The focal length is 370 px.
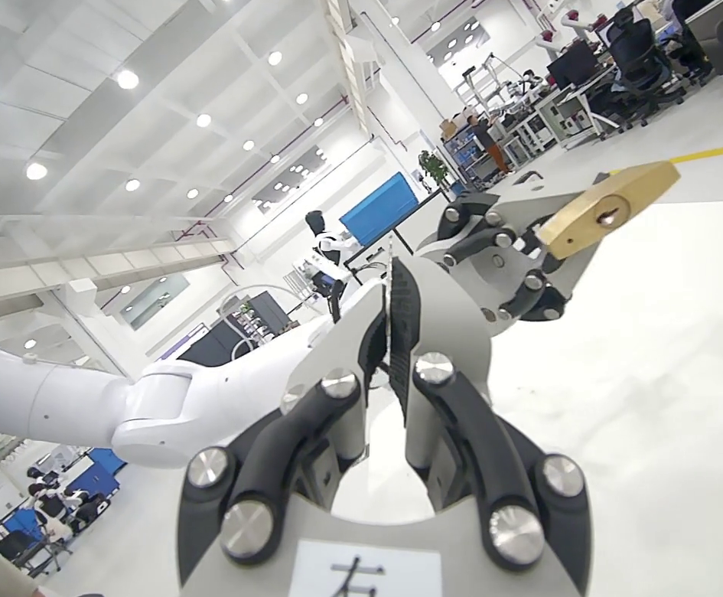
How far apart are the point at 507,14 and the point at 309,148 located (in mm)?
4055

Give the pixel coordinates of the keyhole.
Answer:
(608, 216)

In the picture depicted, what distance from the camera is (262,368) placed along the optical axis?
1.340 ft

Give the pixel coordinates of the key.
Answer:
[389,286]

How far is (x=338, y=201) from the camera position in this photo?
6.422m

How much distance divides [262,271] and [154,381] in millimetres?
6426

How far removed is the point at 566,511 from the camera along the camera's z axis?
0.236 feet

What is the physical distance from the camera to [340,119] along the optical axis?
6.391 m

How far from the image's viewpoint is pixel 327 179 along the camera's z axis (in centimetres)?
642.0

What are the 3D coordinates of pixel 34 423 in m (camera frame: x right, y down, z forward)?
(-0.378, 0.145, 0.404)

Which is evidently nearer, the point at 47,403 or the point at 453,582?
the point at 453,582

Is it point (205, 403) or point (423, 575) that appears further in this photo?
point (205, 403)

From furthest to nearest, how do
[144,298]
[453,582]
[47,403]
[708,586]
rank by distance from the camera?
[144,298]
[47,403]
[708,586]
[453,582]

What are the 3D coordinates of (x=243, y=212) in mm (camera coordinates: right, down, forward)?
(-2170, -1631, 6656)

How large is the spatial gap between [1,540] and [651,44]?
9334 millimetres

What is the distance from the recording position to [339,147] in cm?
642.8

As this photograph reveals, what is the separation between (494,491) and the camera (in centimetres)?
7.1

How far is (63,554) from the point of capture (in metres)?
4.338

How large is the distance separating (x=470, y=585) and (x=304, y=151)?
698.1cm

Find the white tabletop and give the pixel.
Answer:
(676, 354)
